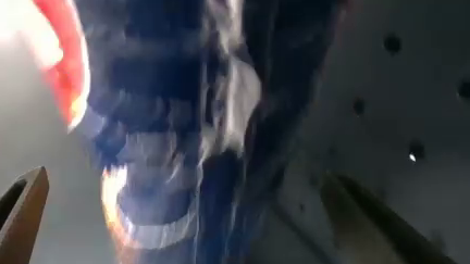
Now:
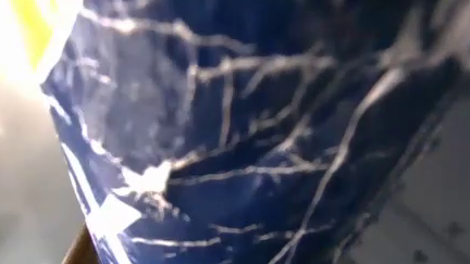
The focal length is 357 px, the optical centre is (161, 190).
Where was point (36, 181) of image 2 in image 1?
out of view
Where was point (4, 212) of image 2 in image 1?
out of view
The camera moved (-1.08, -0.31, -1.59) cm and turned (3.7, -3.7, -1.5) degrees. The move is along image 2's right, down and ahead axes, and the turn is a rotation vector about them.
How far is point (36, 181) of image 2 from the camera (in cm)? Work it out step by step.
Match in image 1: out of view, so can't triangulate
Depth by eye ≈ 25.8 cm
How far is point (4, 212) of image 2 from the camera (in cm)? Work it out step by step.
Match in image 1: out of view, so can't triangulate
Depth by eye ≈ 24.5 cm
